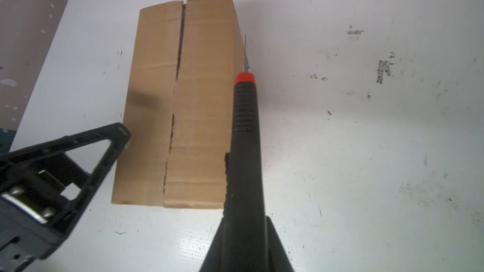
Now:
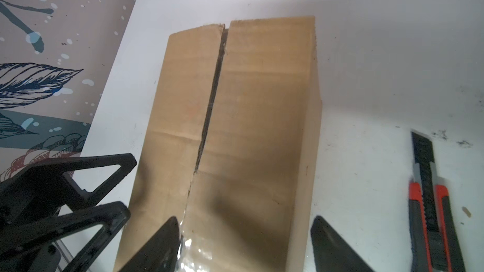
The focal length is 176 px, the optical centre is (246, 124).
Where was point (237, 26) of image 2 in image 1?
[191, 1]
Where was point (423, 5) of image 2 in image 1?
[297, 8]
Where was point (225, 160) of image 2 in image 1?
[193, 69]
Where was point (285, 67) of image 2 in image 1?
[221, 20]
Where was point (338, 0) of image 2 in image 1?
[252, 4]
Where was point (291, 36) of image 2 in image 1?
[222, 5]
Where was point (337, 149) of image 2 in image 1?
[263, 95]
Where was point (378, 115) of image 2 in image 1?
[283, 71]
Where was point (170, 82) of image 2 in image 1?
[147, 37]
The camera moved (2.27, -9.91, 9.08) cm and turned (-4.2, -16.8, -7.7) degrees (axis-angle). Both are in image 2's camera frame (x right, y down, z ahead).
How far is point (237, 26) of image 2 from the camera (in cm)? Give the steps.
Match in image 1: (191, 1)
Lens distortion: small, but non-square pixels can throw off triangulation
Depth by eye: about 12.7 cm
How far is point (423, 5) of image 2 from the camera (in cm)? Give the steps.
Match in image 1: (297, 8)
Lens distortion: small, but non-square pixels can throw off triangulation
Depth by eye: about 22.7 cm
